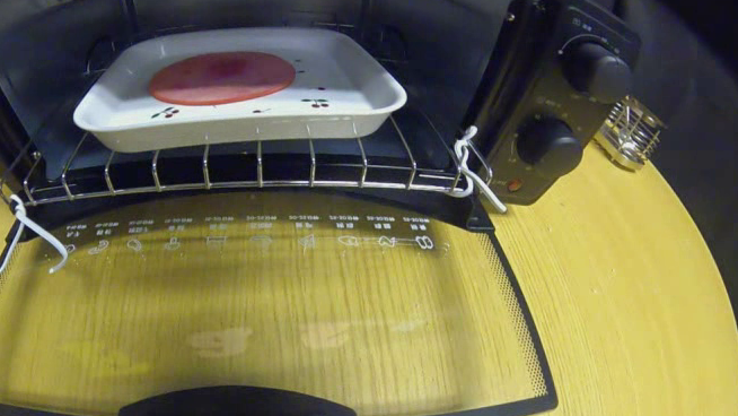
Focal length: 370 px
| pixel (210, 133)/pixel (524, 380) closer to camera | Pixel (210, 133). |
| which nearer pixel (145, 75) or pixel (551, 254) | Pixel (145, 75). |
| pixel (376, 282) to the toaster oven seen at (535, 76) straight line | 14.6 centimetres. |
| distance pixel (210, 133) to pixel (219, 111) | 2.4 centimetres. |
